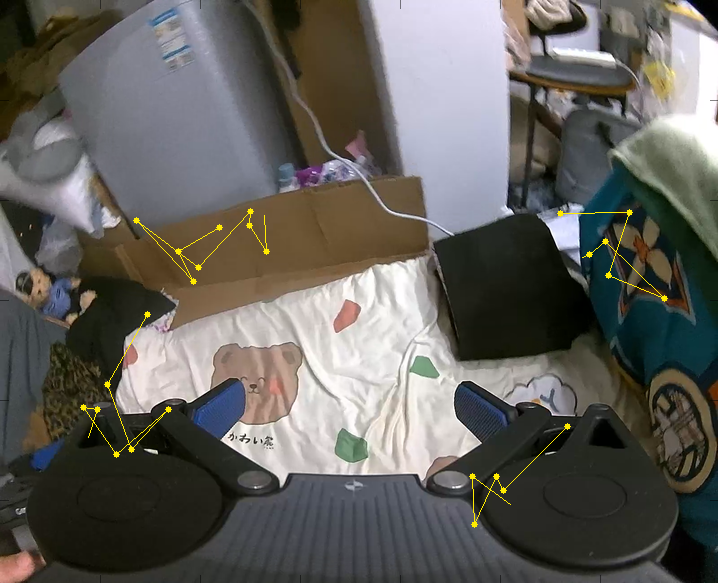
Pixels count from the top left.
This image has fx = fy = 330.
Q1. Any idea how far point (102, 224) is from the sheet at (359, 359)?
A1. 31.3 inches.

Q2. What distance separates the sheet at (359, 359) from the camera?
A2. 25.0 inches.

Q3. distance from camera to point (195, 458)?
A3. 2.4 inches.

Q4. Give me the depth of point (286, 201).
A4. 27.8 inches.

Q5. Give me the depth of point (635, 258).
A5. 13.0 inches.

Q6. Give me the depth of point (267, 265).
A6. 33.7 inches.

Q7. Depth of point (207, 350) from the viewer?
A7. 28.6 inches.

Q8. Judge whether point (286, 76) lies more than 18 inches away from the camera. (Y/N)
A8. Y.

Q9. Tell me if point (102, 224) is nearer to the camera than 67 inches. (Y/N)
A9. Y.

